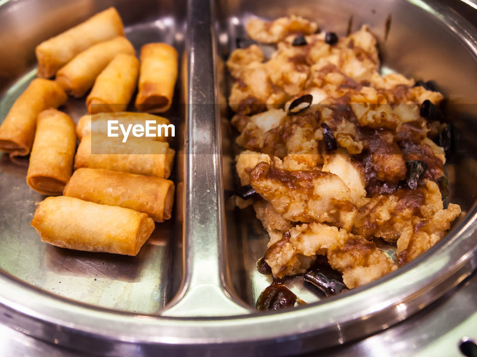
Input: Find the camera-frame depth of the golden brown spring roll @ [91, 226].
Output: 33.1 cm
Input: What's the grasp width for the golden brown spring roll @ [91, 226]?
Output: 2.6 cm
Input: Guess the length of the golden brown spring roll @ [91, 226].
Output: 6.6 cm
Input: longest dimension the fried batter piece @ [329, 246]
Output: 6.8 cm
